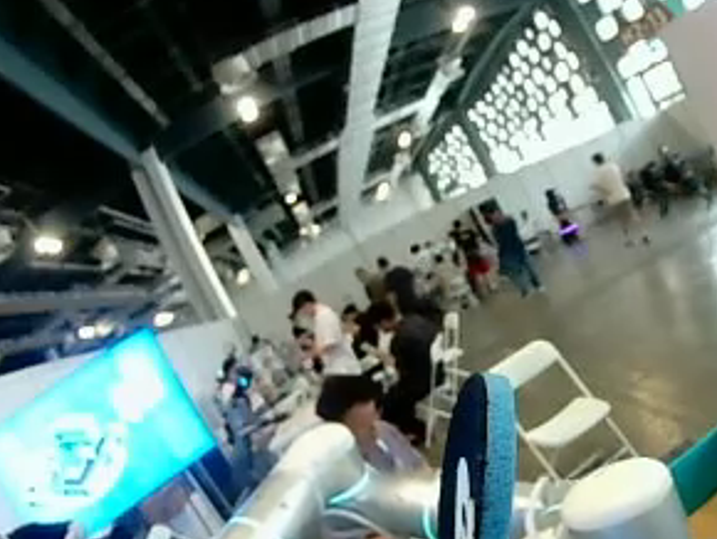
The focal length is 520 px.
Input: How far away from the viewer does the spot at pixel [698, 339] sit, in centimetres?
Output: Roughly 312.8 cm.
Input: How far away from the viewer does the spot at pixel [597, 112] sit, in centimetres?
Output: Roughly 724.4 cm.
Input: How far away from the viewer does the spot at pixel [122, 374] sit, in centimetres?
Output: Roughly 218.7 cm.
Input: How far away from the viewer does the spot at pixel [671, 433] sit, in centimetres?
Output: Roughly 233.0 cm.
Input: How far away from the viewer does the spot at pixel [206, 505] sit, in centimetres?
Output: Roughly 417.3 cm.
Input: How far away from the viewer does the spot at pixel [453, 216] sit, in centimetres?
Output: Roughly 759.0 cm.
